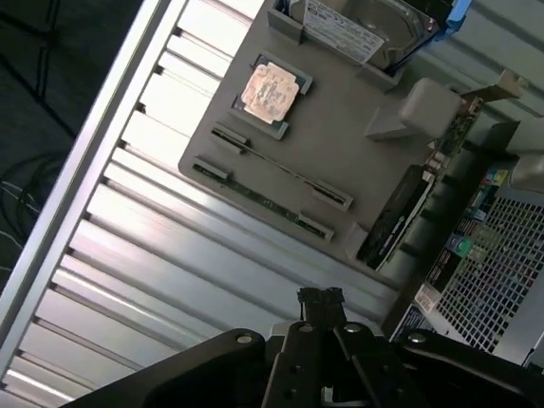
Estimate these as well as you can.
Question: Give your best guess for how wide the processor chip at pixel 269,95 is. (in millimetres)
Answer: Roughly 43 mm

Question: Tell me which of the processor chip at pixel 269,95 and the hard drive is more distant from the lens.
Answer: The processor chip

Question: Length of the straight line joining the hard drive at pixel 364,5 and the processor chip at pixel 269,95? (in millimetres)
Answer: Roughly 135 mm

